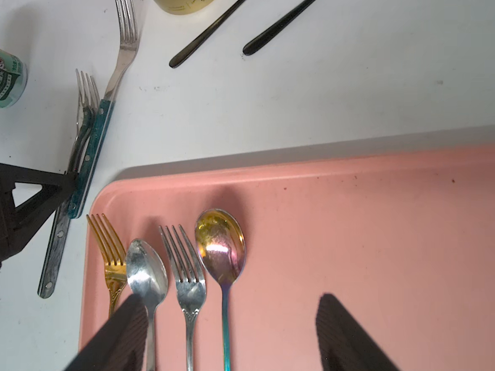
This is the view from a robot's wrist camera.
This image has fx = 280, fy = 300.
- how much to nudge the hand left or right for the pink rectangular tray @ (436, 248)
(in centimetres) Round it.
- 13 cm to the right.
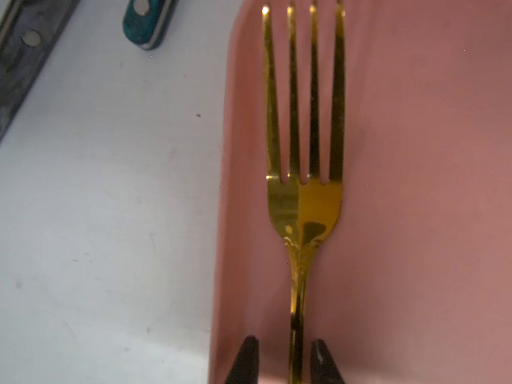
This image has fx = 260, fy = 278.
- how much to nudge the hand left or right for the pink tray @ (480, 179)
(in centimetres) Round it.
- 6 cm to the right.
